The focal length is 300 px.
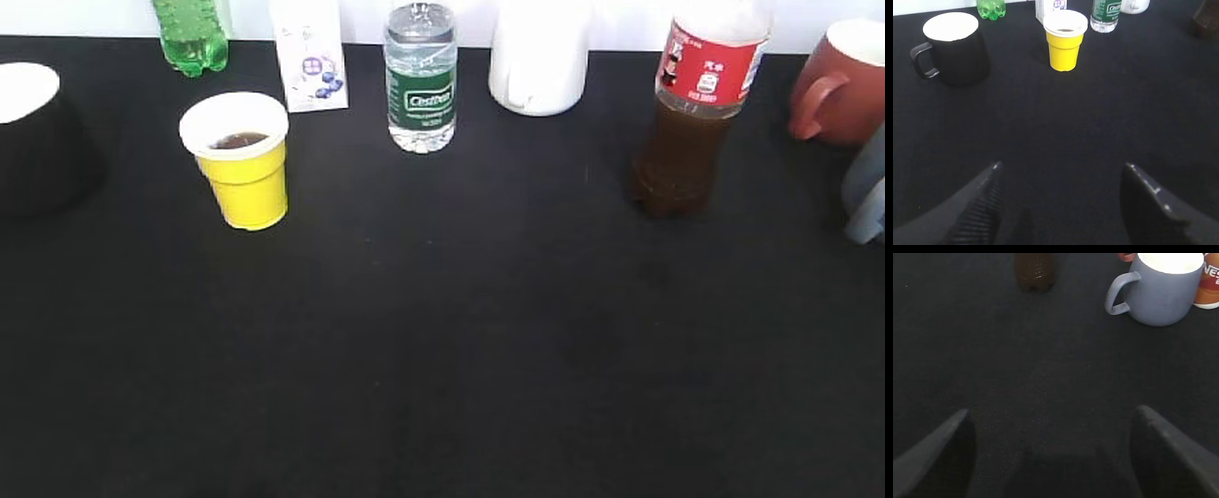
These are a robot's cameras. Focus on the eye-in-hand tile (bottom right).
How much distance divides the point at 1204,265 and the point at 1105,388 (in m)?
0.191

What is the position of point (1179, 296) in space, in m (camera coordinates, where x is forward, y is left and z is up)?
(0.331, -0.137, 0.088)

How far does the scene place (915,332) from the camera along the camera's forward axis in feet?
1.221

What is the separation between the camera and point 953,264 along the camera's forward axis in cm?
45.0

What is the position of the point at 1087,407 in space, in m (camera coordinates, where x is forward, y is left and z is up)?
(0.305, -0.032, -0.033)

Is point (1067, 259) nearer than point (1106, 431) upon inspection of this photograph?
No

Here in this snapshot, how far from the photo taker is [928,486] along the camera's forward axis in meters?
0.079

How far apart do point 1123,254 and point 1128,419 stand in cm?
25.3

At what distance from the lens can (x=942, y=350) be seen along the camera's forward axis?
0.354 meters

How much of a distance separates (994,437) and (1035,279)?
0.684 ft

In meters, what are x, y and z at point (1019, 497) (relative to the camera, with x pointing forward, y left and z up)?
(0.259, 0.031, -0.103)

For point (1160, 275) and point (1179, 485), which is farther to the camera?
point (1160, 275)

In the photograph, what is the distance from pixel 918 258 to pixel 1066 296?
24.3cm

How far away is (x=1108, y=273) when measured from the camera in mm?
429

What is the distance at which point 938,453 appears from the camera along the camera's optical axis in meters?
0.086

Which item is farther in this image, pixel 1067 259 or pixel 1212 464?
pixel 1067 259

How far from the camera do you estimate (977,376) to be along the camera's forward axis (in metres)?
0.332

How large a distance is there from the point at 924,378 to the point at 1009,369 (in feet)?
0.307

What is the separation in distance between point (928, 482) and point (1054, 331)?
30.1 cm

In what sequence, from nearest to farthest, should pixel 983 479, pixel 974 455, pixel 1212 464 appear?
pixel 1212 464 < pixel 974 455 < pixel 983 479

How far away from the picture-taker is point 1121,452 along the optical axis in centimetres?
27.8

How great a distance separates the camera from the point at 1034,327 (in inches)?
14.66

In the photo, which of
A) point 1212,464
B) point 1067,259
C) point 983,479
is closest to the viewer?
point 1212,464
